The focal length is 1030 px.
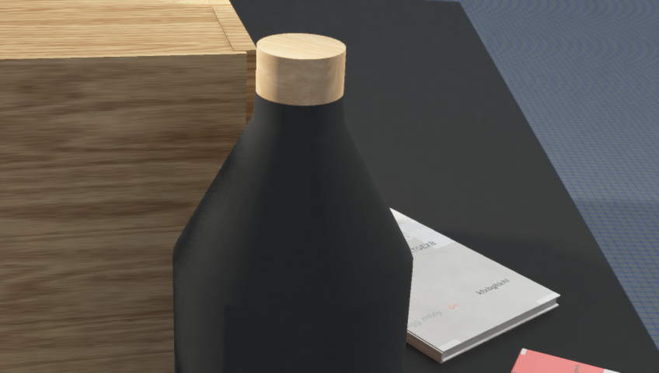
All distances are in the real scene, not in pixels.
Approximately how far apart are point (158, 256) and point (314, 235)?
14.5cm

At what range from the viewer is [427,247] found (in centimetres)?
87.1

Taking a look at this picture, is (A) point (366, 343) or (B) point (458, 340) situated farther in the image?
(B) point (458, 340)

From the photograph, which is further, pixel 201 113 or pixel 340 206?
pixel 201 113

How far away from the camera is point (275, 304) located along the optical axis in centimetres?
33.7

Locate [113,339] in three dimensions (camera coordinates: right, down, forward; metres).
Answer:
(-0.100, 0.071, 0.475)

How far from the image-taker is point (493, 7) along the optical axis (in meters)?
4.477

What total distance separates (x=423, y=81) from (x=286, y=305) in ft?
3.279

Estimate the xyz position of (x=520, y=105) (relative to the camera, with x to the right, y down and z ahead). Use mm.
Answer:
(615, -262, 3308)

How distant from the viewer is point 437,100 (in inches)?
49.14

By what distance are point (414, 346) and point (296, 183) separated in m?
0.430

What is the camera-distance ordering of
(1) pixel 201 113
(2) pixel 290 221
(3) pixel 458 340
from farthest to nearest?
(3) pixel 458 340, (1) pixel 201 113, (2) pixel 290 221

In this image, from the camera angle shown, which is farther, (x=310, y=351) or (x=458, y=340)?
(x=458, y=340)

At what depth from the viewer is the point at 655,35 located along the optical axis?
4178mm

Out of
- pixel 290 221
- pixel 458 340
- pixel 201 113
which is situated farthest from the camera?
pixel 458 340

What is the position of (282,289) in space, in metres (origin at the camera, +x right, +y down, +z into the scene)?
(-0.015, 0.034, 0.337)

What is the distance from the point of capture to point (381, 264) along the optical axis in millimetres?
351

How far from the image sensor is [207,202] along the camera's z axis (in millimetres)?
359

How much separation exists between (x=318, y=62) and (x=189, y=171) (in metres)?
0.135

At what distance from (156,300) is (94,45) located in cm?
12.0

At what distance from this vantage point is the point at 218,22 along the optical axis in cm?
47.6

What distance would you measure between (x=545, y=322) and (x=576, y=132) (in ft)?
7.883

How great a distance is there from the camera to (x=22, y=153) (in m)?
0.429
